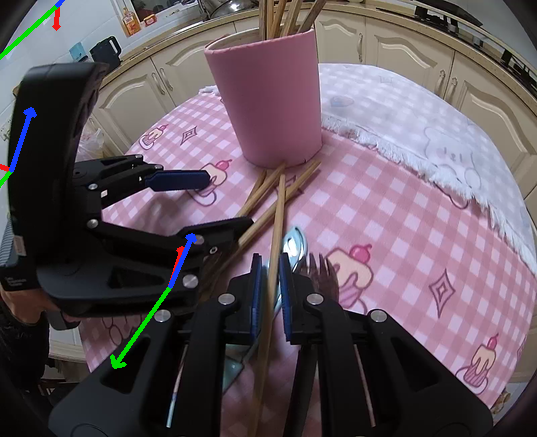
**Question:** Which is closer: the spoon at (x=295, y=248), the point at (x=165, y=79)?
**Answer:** The spoon at (x=295, y=248) is closer to the camera.

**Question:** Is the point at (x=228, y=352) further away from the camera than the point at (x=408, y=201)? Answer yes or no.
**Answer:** No.

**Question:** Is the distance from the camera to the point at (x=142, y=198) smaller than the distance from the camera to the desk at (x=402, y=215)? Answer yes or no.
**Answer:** No.

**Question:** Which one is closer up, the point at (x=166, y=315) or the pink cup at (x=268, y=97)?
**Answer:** The point at (x=166, y=315).

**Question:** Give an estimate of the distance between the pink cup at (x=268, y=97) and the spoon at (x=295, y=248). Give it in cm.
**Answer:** Around 10.2 centimeters.

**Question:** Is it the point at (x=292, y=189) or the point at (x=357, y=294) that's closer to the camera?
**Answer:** That would be the point at (x=357, y=294).

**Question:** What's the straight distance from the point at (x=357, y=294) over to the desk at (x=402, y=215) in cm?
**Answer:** About 7.0 centimeters, straight-line.

